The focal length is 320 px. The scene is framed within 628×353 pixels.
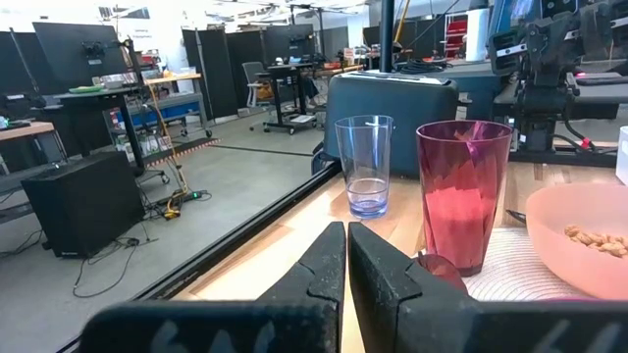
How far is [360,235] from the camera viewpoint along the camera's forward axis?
9.2cm

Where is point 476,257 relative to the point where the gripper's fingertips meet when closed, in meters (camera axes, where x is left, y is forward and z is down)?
(-0.160, 0.228, 0.064)

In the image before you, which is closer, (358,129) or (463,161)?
(463,161)

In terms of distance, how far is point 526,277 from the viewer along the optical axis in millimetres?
334

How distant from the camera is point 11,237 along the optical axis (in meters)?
2.421

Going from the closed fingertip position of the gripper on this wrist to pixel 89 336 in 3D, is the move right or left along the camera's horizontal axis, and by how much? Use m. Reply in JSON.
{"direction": "left", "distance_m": 0.036}

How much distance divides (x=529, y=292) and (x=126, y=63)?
346.4 centimetres

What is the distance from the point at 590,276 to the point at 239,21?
5.830 meters

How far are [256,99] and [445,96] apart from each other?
4497 mm

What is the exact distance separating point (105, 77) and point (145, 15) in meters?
2.614

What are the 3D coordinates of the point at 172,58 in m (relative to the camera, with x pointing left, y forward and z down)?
(2.313, 5.053, -1.943)

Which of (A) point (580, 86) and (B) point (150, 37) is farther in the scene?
(B) point (150, 37)

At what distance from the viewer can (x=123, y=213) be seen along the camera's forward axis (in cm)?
230.0

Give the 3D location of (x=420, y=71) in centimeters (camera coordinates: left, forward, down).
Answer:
(-36.5, 111.7, -38.3)

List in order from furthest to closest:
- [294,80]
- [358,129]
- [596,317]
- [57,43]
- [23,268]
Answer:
[294,80] > [57,43] > [23,268] > [358,129] > [596,317]

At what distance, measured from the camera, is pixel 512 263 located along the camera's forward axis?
0.358 metres

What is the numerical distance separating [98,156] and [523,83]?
2562mm

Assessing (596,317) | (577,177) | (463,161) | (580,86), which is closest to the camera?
(596,317)

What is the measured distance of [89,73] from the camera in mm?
2637

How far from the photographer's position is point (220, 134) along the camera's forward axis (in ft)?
16.126

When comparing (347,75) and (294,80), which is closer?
(347,75)

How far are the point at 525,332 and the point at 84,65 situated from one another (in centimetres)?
336.1

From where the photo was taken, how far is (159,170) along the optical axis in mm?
3350

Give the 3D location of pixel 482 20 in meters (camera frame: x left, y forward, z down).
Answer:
(-0.649, 1.234, -0.626)

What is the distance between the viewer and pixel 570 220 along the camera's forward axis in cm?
38.2

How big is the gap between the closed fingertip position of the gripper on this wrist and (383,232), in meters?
0.355

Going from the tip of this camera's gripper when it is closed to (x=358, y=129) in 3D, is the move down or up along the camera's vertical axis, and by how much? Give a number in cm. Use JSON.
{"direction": "up", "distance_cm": 8.7}
